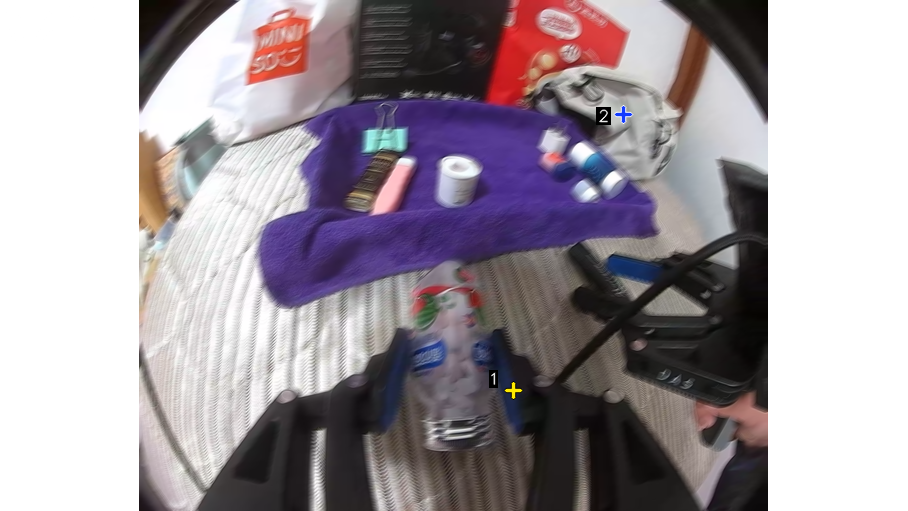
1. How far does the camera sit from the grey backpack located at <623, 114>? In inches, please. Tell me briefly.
Approximately 9.2 inches.
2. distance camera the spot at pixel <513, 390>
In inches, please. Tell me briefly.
Looks like 2.9 inches.
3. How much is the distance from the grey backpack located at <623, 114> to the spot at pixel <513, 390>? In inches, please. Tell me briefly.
Best guess: 15.7 inches.
